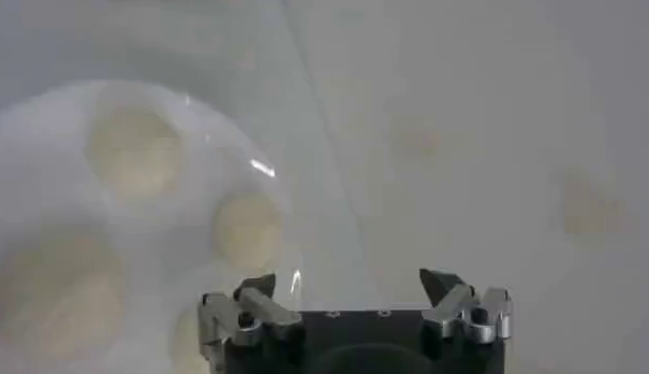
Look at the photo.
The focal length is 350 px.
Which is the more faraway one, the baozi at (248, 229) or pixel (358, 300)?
pixel (358, 300)

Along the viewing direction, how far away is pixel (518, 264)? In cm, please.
about 45.0 cm

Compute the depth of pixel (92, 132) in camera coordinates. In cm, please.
about 30.3 cm

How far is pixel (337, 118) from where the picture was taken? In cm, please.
about 58.3 cm

